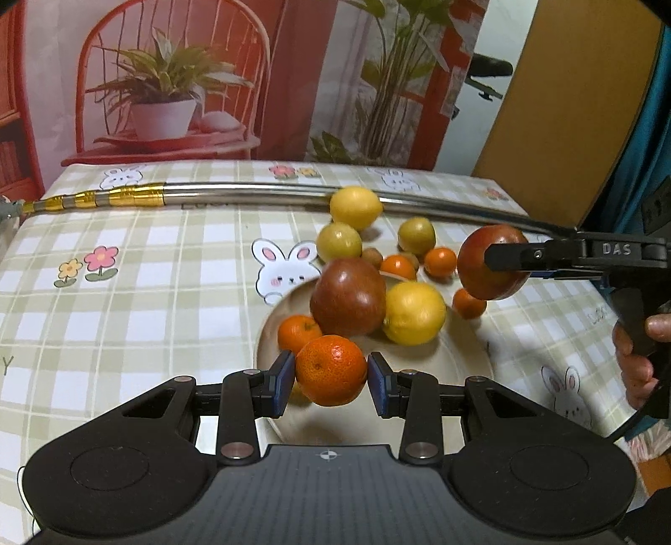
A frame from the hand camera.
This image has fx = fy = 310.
**Question:** How far back from the lens is the orange tangerine seen at (331, 369)? [inches]
**Answer:** 5.3

**Question:** What distance separates the checked tablecloth seen at (126, 302) from the camera? [inches]
**Answer:** 9.7

**Question:** The long steel pole seen at (252, 193) or the yellow lemon seen at (415, 312): which one is nearer the camera?
**Answer:** yellow lemon

**Question:** Compared with the spot at pixel (236, 132), is the pale plate seen at (457, 361) closer to the camera? Reply YES or NO.
**Answer:** YES

**Question:** Guess how far the small tangerine seen at (298, 331) is from the lens. [inches]
**Answer:** 8.9

**Question:** Is it the spot at pixel (418, 101) or the dark red apple seen at (348, 296) that's closer to the camera?
**Answer:** dark red apple seen at (348, 296)

**Question:** How far off is the spot at pixel (371, 234) from whoever took this picture? [inches]
**Answer:** 15.6

**Question:** Using depth, how far is the small tangerine seen at (298, 331) from the checked tablecloth seen at (126, 302)? [inches]
**Answer:** 6.6

